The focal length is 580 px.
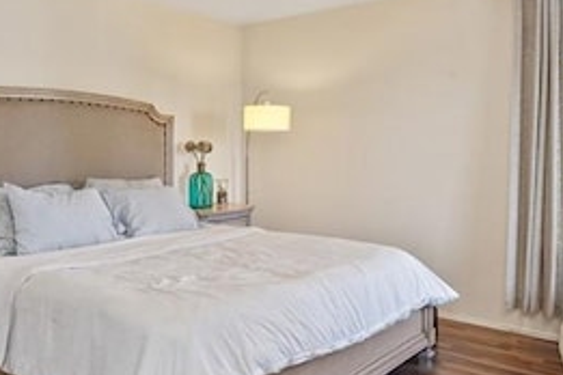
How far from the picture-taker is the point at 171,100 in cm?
495

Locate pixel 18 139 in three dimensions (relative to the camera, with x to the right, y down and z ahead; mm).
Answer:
(-1770, -326, 3660)

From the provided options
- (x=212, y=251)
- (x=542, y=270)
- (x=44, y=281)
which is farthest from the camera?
(x=542, y=270)

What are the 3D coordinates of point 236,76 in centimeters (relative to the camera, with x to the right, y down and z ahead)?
(-48, -111, 569)

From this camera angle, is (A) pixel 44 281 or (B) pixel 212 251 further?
(B) pixel 212 251

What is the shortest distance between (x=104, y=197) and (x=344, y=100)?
2.27 meters

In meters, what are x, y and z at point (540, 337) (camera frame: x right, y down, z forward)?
(1.71, 1.00, 4.21)

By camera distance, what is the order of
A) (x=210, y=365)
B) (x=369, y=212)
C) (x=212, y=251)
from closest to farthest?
(x=210, y=365)
(x=212, y=251)
(x=369, y=212)

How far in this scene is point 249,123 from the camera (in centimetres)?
492

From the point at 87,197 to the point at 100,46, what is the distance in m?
1.37

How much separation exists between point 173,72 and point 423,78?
208cm

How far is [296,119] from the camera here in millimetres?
5386

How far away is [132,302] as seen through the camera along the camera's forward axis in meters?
2.17

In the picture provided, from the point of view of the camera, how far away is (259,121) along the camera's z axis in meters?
4.90

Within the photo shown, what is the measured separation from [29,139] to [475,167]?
10.5 feet

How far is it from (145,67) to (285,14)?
142 centimetres

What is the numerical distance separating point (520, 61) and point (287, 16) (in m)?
2.09

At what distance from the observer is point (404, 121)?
4.74 metres

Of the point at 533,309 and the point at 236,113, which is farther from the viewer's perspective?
the point at 236,113

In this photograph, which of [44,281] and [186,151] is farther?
[186,151]

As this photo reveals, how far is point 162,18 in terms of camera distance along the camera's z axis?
4.83 m

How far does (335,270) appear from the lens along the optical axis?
9.33 ft

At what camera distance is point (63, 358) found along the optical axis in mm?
2252
